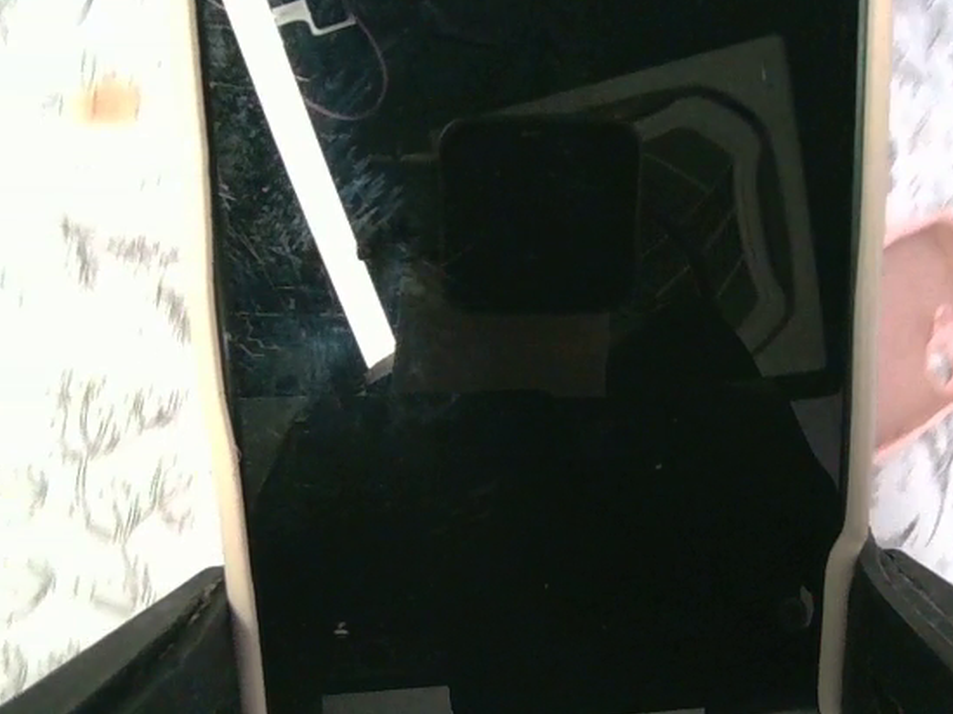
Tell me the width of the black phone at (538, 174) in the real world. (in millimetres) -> The black phone at (538, 174): about 20 mm.
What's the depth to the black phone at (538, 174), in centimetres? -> I'd say 7.8 cm.
